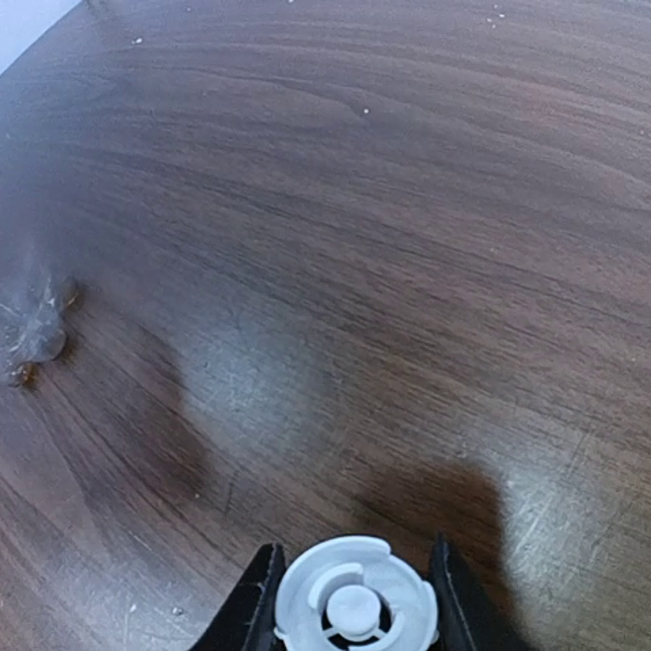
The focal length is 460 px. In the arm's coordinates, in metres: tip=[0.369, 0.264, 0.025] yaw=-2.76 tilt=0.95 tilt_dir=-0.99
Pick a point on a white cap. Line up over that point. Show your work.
White cap: at (357, 610)
Going straight down, the gripper lands at: (355, 569)
Gap right in the image ≈ 0.004 m
Gap up in the image ≈ -0.008 m
Image right, in the arm's axes = (cos(yaw), sin(yaw)) = (cos(-2.76), sin(-2.76)) = (-0.928, -0.372)
Image up, in the arm's axes = (-sin(yaw), cos(yaw)) = (0.372, -0.928)
Move = gap right × image right + gap up × image up = 0.004 × (-0.928, -0.372) + (-0.008) × (0.372, -0.928) = (-0.007, 0.006) m
New position = tip + move = (0.369, 0.264) + (-0.007, 0.006) = (0.362, 0.270) m
Length of the move = √((-0.007)² + 0.006²) = 0.009 m
Lined up to begin with (within 0.02 m)? 0.009 < 0.02, so yes
